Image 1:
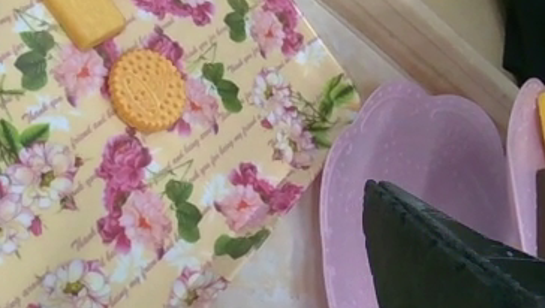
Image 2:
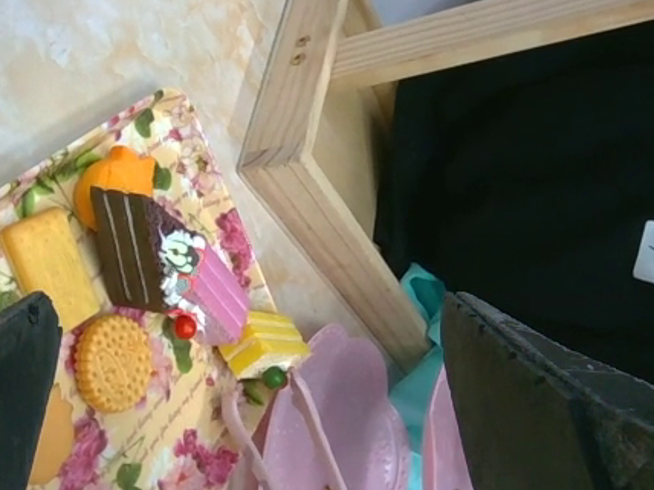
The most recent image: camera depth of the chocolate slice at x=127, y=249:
30.8 centimetres
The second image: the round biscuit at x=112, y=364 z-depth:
31.2 centimetres
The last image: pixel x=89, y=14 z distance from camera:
34.7 centimetres
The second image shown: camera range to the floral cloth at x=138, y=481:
33.6 centimetres
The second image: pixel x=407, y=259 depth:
69.1 centimetres
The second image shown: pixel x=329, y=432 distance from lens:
53.9 centimetres
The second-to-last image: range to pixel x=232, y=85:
41.6 centimetres
